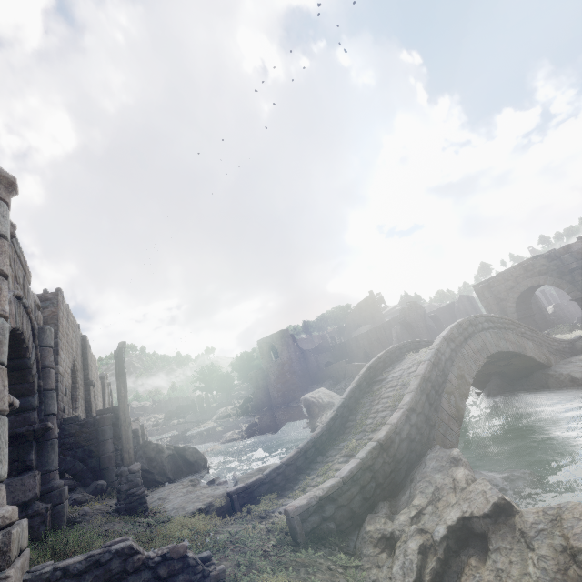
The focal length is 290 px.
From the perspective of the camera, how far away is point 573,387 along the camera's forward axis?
39.9 ft

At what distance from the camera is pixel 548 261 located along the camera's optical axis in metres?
20.8

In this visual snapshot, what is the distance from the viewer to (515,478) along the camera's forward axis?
732 centimetres

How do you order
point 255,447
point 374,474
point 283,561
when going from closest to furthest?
point 283,561 → point 374,474 → point 255,447

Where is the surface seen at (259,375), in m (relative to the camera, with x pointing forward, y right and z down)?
(52.06, -5.61, 15.05)

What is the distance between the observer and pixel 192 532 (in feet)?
19.5

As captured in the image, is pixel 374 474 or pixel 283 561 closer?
pixel 283 561

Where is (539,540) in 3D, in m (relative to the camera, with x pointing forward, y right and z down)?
(3.71, 3.17, 3.18)

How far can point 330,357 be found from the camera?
5281cm

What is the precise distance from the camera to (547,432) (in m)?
11.8

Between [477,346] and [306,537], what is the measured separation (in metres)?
9.34

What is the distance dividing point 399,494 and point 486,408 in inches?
419

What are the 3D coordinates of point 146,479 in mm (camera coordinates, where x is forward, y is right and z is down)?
(15055, -7457, 9762)

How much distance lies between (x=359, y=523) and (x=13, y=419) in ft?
27.0

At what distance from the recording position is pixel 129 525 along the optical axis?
7.10 metres

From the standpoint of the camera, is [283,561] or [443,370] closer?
[283,561]

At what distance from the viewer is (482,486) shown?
191 inches

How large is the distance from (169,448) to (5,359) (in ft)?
49.1

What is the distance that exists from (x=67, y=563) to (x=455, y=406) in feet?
31.7

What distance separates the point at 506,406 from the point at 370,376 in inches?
277

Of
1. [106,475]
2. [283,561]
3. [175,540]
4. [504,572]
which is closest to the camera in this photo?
[504,572]

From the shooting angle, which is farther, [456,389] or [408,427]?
[456,389]

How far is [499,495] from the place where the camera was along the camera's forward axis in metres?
4.50
